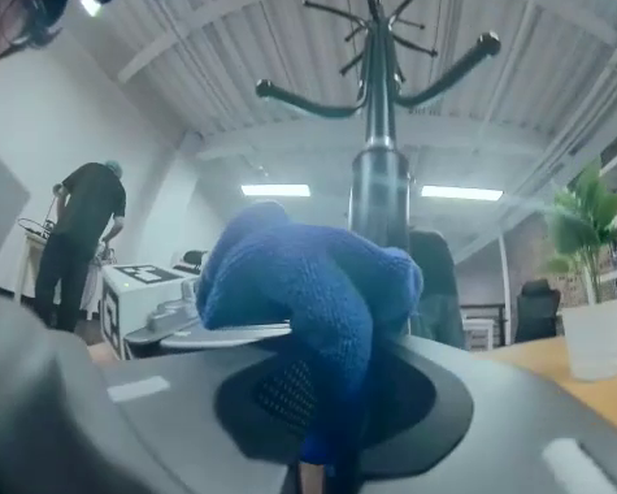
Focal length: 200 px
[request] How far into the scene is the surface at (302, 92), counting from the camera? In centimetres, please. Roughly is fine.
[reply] Depth: 193 centimetres.
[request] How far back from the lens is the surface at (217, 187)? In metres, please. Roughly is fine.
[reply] The surface at (217, 187) sits about 3.75 metres away.
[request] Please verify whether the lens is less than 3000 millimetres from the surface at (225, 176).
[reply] no
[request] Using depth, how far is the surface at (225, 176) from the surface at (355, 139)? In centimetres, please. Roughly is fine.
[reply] Around 283 centimetres, point to point.
